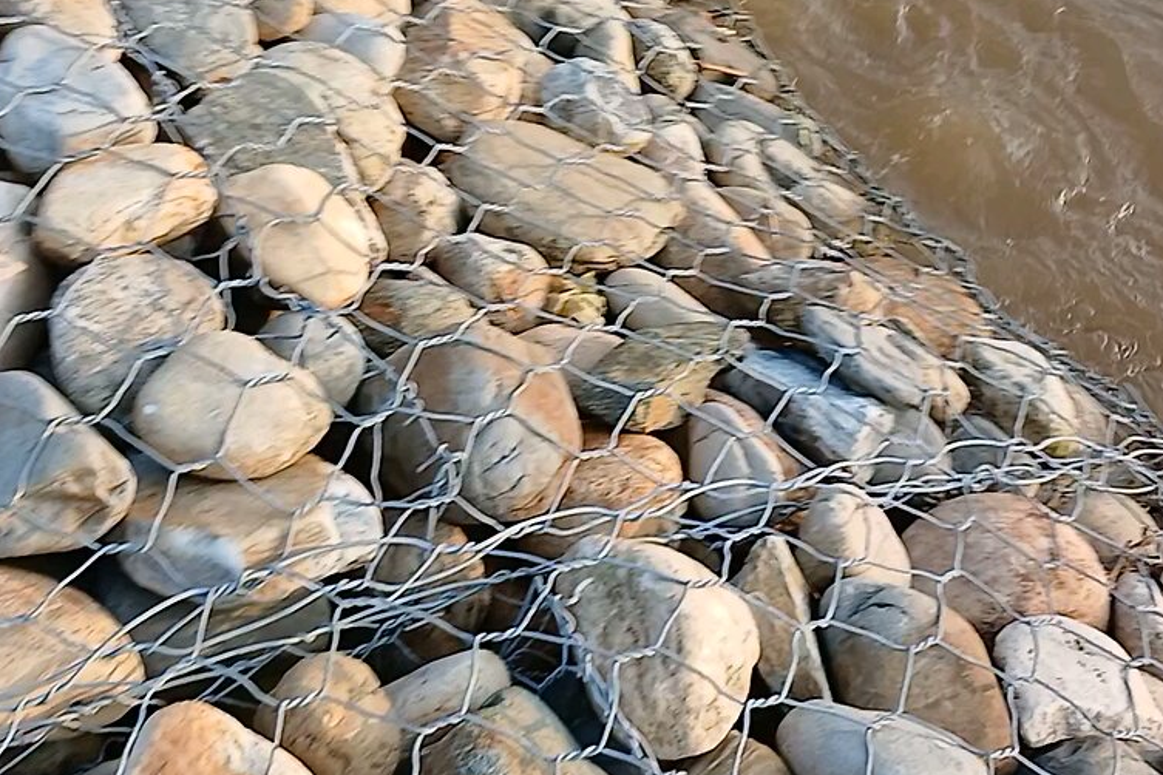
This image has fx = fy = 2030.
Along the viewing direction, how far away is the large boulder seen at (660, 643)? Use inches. 67.9
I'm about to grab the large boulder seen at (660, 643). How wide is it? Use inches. 5.9
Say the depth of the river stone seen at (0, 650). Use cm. 157.8
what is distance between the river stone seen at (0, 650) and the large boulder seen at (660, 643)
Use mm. 544
